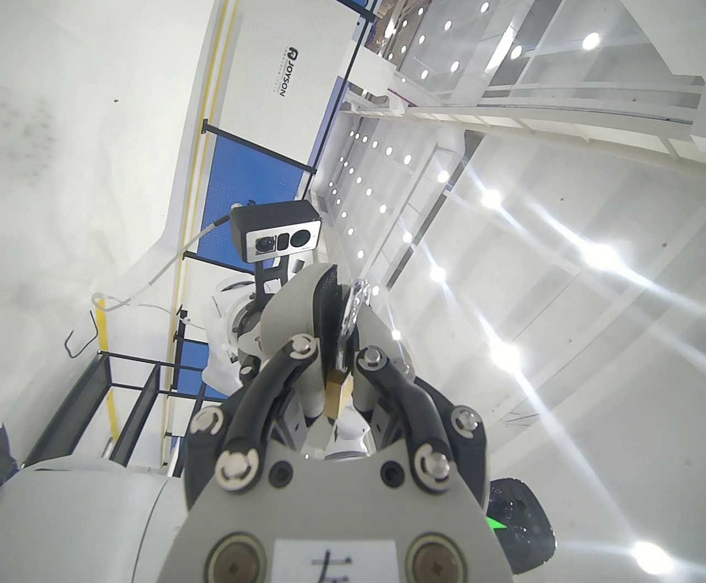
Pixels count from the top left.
* **camera-nearest of the point at (62,444) and the point at (196,138):** The point at (62,444).
* **camera-to-point at (129,363) distance:** 2.37 metres.
* **farther of the point at (508,406) and the point at (204,141):** The point at (508,406).
* **camera depth of the point at (185,260):** 3.41 metres.
* **the point at (496,322) distance to camera:** 4.83 metres.
